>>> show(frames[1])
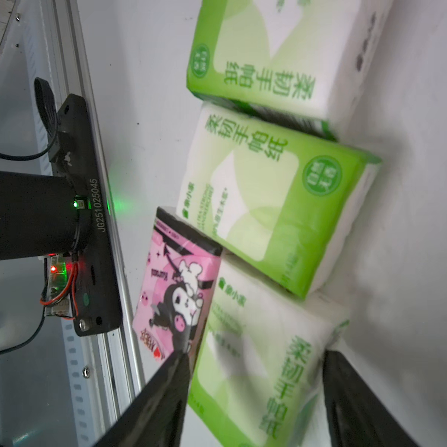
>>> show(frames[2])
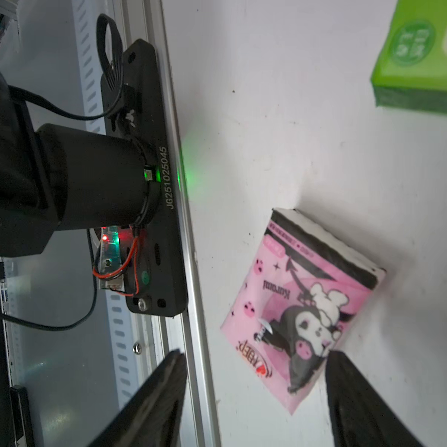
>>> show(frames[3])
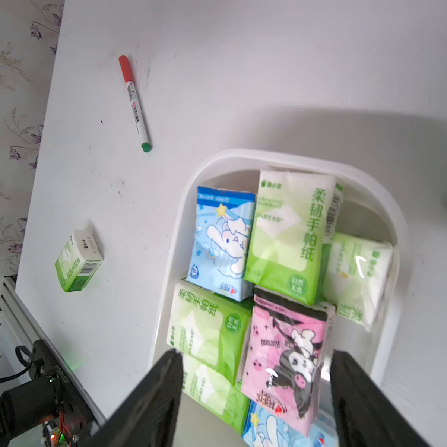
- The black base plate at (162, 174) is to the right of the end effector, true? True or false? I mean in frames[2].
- False.
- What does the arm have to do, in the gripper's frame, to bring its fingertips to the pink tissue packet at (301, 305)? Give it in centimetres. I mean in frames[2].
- 2.2 cm to the right, 1.1 cm up and 1.8 cm forward from the fingertips.
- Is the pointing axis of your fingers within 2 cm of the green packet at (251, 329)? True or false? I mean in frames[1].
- True.
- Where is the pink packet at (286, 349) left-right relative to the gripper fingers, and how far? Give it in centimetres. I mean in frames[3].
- 2.2 cm to the right, approximately.
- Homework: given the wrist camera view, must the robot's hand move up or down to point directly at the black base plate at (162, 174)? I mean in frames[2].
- It's up.
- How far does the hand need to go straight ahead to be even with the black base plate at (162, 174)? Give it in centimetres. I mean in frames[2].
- Looks like 11.5 cm.
